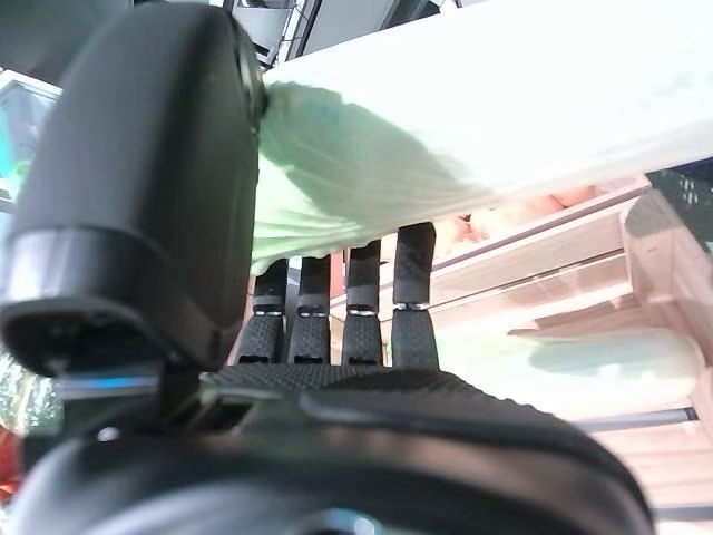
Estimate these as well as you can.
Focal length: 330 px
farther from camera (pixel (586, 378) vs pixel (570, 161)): pixel (586, 378)
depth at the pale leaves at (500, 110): 3.9 inches
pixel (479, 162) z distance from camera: 4.1 inches
